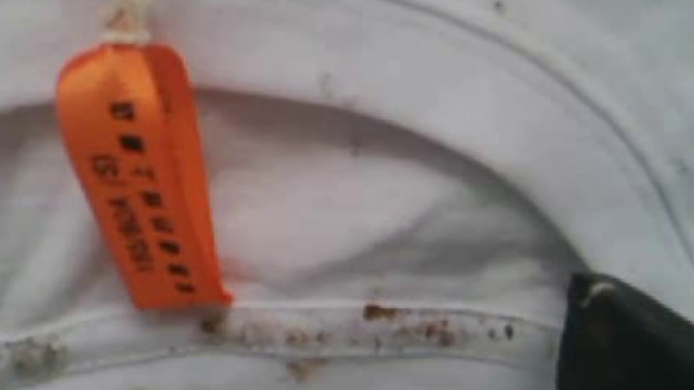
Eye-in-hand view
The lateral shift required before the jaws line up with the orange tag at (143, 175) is 1.7 centimetres left.
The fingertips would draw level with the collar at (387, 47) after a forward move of 1.3 centimetres.
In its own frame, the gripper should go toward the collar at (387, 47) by 1.8 centimetres right and 4.1 centimetres up.
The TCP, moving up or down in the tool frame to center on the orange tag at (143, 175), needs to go 3.0 centimetres up.
